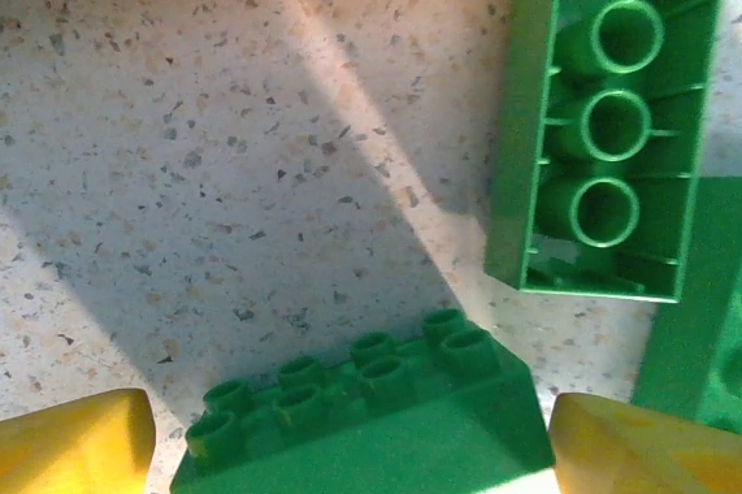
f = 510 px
Q: When swapping the upturned brick @ (606, 117) and the studded green brick @ (363, 442), which object travels toward the right of the frame: the upturned brick @ (606, 117) or the studded green brick @ (363, 442)?
A: The studded green brick.
Q: Rotate the picture 270 degrees clockwise. Does the upturned brick @ (606, 117) end up above or below the studded green brick @ (363, 442)?
A: Above.
Q: If you scatter-plot the objects' pixel coordinates on matplotlib's default y-up axes without inverting them, which of the upturned brick @ (606, 117) or the studded green brick @ (363, 442) is plotted higher?
A: The studded green brick.
